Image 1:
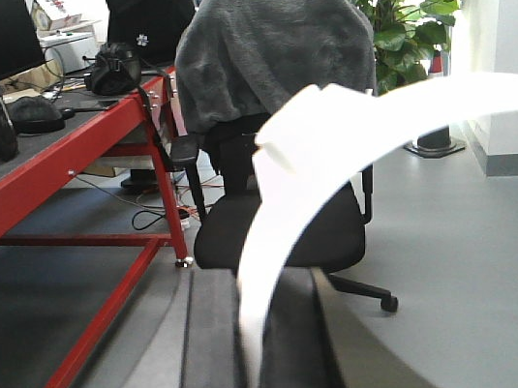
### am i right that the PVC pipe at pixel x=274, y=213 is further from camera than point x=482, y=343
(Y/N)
N

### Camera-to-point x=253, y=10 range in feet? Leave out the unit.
4.8

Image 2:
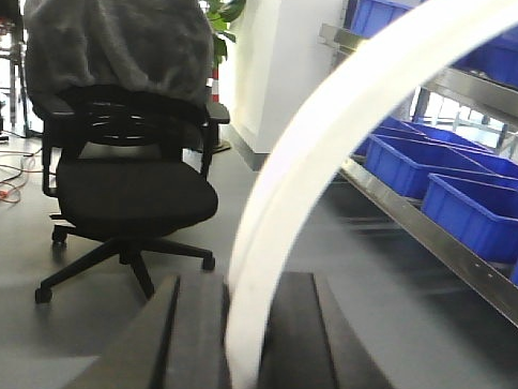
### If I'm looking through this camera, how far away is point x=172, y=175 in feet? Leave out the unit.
6.1

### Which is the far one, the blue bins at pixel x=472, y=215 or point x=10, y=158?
point x=10, y=158

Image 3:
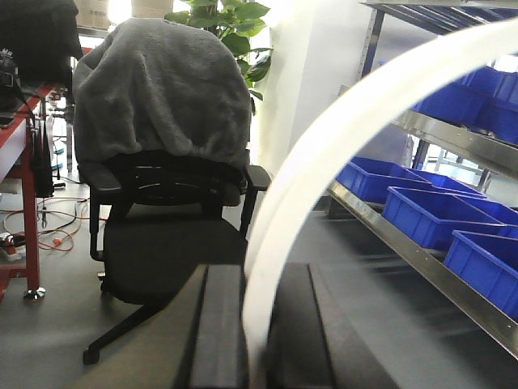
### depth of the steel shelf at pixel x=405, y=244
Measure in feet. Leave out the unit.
6.0

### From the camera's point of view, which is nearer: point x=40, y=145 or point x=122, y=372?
point x=122, y=372

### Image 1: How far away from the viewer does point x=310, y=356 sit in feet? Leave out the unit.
0.3

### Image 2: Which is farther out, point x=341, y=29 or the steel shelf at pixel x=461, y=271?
point x=341, y=29

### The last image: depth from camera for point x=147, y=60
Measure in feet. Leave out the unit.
4.6

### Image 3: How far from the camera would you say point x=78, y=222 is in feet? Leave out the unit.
7.2

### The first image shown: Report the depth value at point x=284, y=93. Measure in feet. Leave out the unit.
5.0

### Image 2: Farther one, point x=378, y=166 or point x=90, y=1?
point x=378, y=166

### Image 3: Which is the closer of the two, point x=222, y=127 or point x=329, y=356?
point x=329, y=356

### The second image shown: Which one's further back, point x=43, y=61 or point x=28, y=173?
point x=28, y=173

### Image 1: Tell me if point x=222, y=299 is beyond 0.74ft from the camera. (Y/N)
N

